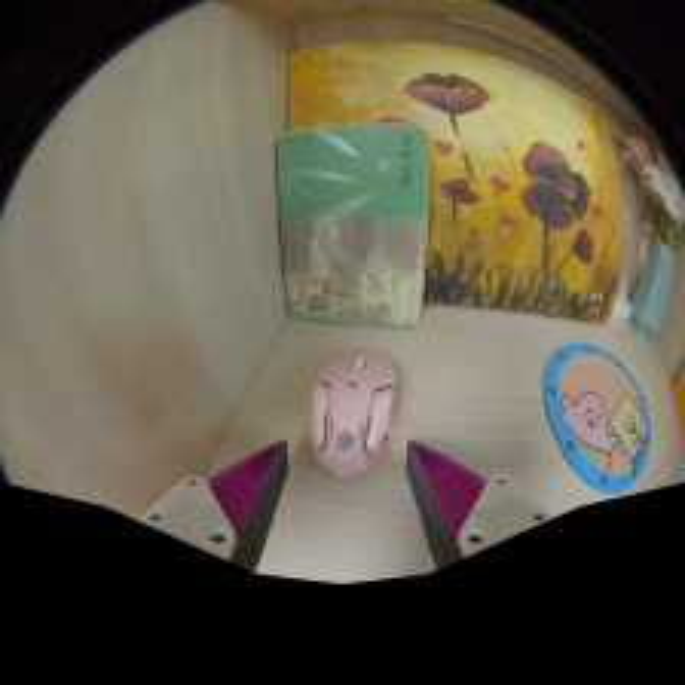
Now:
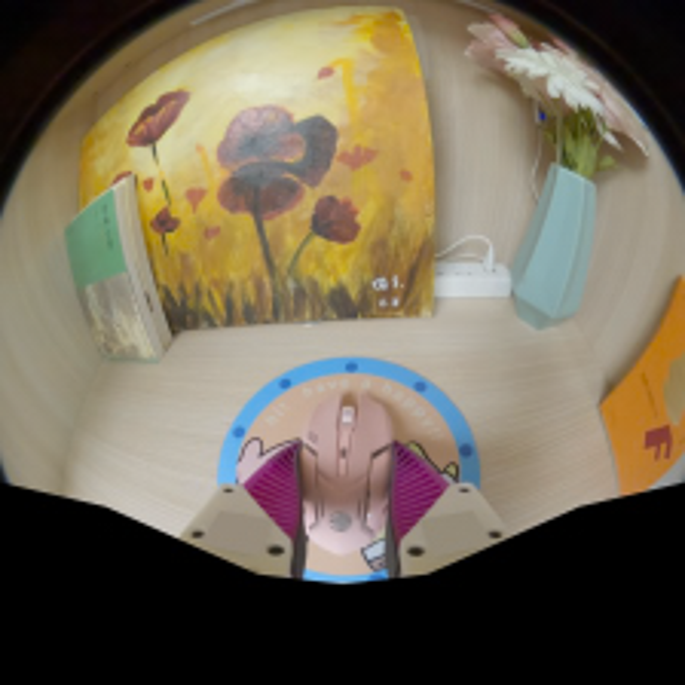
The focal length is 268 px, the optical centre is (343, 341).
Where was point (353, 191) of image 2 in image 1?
[594, 231]
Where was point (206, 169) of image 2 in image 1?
[512, 169]
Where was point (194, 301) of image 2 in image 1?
[469, 276]
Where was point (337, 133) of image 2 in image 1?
[590, 191]
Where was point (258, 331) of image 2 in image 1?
[517, 317]
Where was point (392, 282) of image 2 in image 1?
[599, 297]
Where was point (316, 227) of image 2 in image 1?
[576, 248]
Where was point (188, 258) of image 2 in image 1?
[478, 234]
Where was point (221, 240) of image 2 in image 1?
[516, 231]
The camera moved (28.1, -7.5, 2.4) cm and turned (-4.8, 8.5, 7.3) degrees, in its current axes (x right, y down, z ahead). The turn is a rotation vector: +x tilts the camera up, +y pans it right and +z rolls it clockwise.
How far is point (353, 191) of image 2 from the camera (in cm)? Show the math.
Same point in image 1: (594, 231)
Lens distortion: too large to triangulate
Depth ~ 21.5 cm
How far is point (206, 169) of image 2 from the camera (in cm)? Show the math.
Same point in image 1: (512, 169)
Lens distortion: too large to triangulate
Depth ~ 20.1 cm
